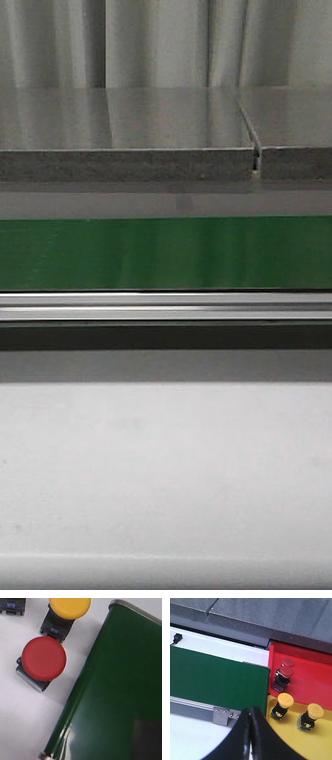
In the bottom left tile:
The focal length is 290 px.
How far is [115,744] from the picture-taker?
25.4 centimetres

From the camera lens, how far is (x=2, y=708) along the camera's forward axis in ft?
0.98

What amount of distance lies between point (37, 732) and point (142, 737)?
20.5cm

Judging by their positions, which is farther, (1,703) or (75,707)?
(1,703)

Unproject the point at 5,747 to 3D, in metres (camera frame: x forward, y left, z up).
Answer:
(0.295, 0.078, -0.070)

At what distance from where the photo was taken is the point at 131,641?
272 mm

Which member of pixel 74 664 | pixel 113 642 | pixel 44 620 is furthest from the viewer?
pixel 74 664

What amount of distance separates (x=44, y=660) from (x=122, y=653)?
7.2cm

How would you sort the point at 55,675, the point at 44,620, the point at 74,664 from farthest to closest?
the point at 74,664 → the point at 44,620 → the point at 55,675

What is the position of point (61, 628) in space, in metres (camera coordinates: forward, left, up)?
(0.291, 0.020, 0.050)

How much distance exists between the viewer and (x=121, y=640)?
0.885 ft

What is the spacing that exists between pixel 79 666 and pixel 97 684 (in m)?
0.07

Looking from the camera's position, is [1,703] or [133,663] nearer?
[133,663]

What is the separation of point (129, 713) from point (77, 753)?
0.189 ft

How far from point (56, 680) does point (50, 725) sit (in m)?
0.05

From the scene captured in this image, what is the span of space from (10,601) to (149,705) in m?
0.17

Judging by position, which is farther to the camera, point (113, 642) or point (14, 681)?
point (14, 681)

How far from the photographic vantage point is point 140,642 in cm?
27.4

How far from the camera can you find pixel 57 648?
248 mm

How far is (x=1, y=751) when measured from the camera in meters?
0.29

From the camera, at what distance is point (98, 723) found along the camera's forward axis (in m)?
0.25

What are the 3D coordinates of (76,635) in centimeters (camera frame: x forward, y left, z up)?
(33.2, 0.5, 5.0)

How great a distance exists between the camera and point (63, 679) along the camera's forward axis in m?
0.32
